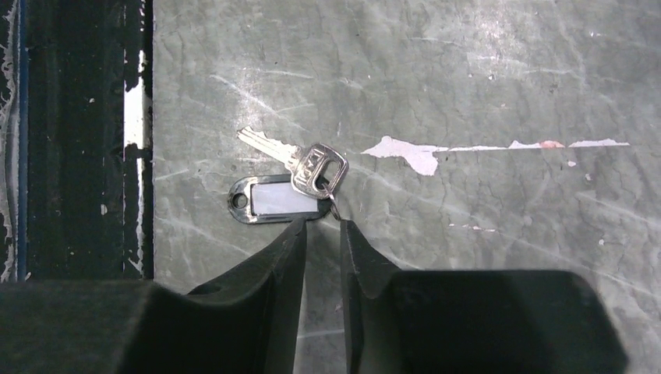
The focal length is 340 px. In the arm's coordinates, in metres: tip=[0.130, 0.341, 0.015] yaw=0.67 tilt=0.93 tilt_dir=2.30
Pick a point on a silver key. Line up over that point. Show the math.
Silver key: pixel (306, 163)
Where the gripper would land: (325, 226)
Offset right in the picture ≈ -0.008 m
Offset up in the picture ≈ 0.030 m
Picture right, in the arm's axes = (cos(yaw), sin(yaw)) = (cos(0.67), sin(0.67)) = (0.784, 0.621)
Picture up, in the arm's axes = (-sin(yaw), cos(yaw)) = (-0.621, 0.784)
Move = offset right × picture right + offset up × picture up = -0.008 × (0.784, 0.621) + 0.030 × (-0.621, 0.784) = (-0.025, 0.019) m
Goal = tip + move = (0.130, 0.341) + (-0.025, 0.019) = (0.105, 0.360) m
Distance to move = √((-0.025)² + 0.019²) = 0.031 m
Lined up before the move (within 0.02 m)? 0.031 ≥ 0.02, so no
